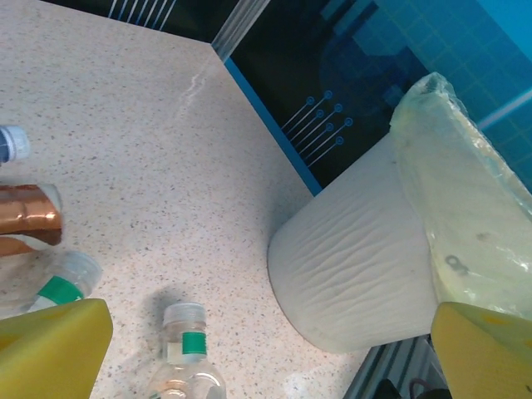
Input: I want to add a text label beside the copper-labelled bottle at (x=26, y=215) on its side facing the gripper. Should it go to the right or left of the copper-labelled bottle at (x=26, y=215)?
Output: right
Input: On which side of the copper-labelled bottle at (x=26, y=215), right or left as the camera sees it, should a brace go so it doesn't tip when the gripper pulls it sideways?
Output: right
